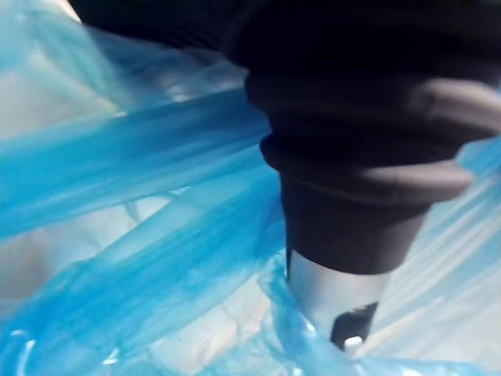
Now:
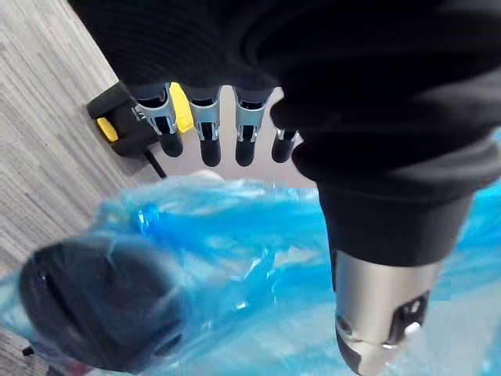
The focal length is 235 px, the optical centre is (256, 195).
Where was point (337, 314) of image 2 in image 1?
on the gripper
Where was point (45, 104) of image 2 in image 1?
out of view
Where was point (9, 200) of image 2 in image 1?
out of view
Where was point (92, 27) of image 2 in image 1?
on the gripper
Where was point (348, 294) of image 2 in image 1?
on the gripper
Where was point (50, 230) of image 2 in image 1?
out of view
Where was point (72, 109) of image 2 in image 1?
out of view
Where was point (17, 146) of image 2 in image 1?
out of view
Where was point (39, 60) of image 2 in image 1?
out of view
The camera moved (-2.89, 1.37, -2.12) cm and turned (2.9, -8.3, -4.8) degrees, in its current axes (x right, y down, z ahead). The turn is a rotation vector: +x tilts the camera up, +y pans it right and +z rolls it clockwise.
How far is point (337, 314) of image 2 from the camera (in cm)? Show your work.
In image 1: it moves with the camera, so can't triangulate
Depth ≈ 8.2 cm
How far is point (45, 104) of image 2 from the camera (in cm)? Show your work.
In image 1: out of view, so can't triangulate
Depth ≈ 81.8 cm
